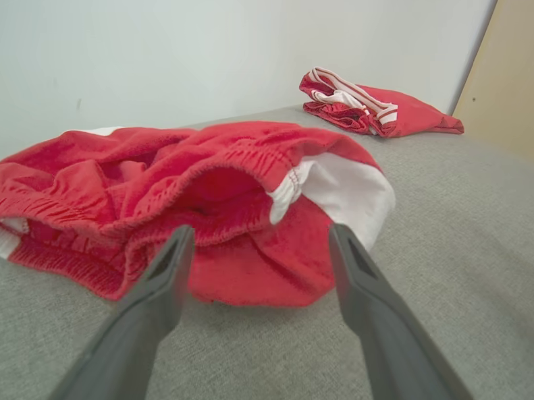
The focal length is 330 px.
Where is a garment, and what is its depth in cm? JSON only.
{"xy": [366, 109], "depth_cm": 41.5}
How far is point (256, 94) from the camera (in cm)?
65.1
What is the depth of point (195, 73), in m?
0.553
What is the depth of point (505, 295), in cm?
23.1
